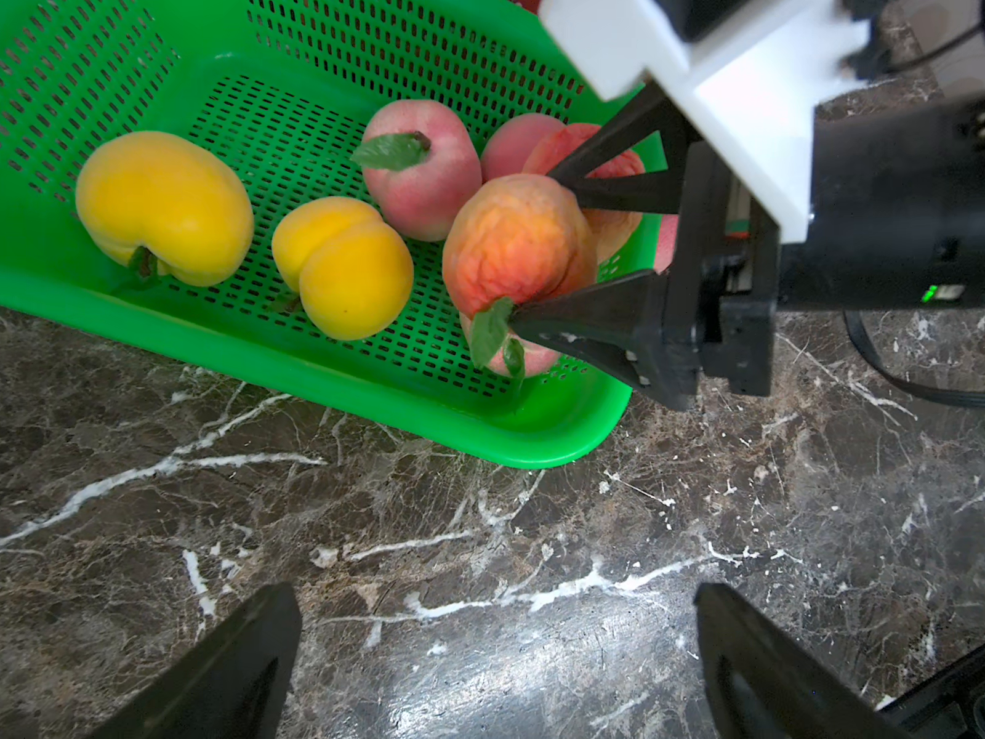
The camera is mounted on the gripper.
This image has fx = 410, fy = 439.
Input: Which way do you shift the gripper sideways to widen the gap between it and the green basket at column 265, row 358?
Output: right
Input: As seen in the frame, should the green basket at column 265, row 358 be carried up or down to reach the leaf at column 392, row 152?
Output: up
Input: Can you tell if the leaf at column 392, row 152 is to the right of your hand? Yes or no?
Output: no
